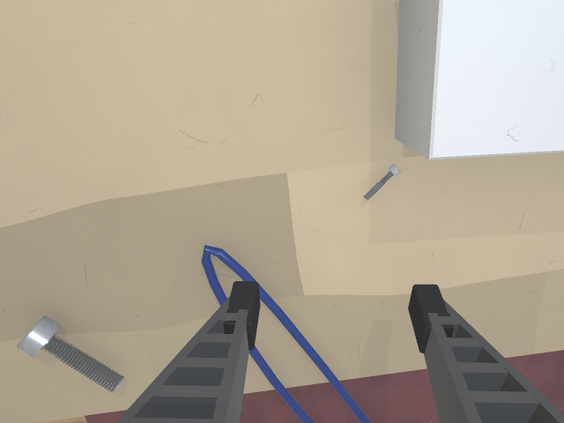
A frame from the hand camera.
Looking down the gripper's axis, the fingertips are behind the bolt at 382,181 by 0.033 m.
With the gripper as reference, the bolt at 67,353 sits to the left.
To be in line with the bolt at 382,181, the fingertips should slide 0.019 m right.
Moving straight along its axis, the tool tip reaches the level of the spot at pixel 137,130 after 0.034 m.
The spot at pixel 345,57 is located 0.086 m from the end effector's fingertips.
